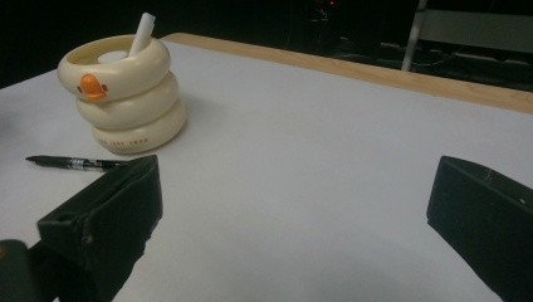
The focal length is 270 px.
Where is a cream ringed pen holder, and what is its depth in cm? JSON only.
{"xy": [125, 91], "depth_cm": 24.2}
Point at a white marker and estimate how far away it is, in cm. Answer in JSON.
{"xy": [143, 35], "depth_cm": 27.1}
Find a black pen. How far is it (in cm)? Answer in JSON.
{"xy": [55, 161], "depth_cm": 28.2}
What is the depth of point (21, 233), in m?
0.23
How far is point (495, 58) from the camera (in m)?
1.68
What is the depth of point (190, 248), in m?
0.20
